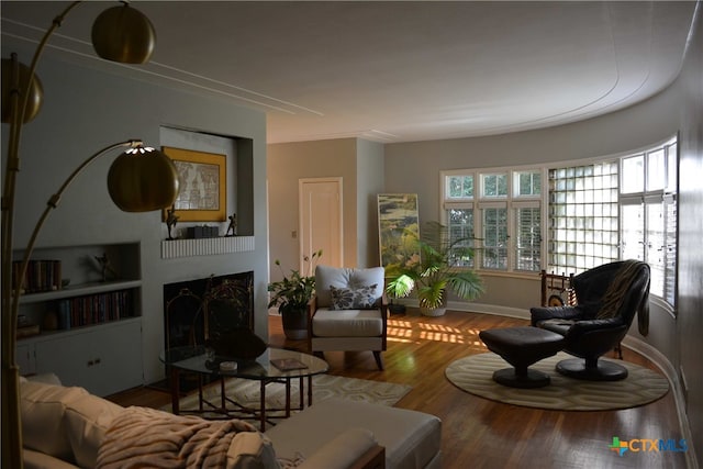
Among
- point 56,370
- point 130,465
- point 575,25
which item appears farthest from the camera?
point 56,370

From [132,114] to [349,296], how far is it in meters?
2.60

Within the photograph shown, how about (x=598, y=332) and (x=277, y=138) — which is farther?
(x=277, y=138)

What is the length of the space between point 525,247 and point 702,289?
4.74m

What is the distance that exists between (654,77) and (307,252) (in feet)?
16.3

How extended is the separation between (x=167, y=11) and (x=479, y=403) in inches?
133

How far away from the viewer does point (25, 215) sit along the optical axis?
11.8 feet

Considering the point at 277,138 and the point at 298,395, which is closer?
the point at 298,395

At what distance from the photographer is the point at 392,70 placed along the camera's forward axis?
4.17 m

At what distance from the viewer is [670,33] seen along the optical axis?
3385 mm

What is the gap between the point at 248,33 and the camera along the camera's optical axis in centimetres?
329

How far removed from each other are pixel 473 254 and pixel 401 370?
3.13 meters

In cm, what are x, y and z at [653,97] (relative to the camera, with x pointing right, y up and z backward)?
(292, 133, -521)

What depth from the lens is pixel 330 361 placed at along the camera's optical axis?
17.4 ft

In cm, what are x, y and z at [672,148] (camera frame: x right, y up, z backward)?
(290, 77, -484)

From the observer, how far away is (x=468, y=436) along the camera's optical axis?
3482 mm

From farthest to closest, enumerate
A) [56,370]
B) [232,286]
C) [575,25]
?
[232,286]
[56,370]
[575,25]

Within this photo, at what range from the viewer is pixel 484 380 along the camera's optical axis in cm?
457

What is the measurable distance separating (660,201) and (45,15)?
5.10 metres

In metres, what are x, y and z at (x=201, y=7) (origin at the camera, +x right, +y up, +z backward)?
(-0.80, 1.22, -2.87)

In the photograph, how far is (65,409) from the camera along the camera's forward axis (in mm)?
1654

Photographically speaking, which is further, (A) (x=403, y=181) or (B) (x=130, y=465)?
(A) (x=403, y=181)

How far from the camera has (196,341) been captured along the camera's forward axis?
17.0 feet
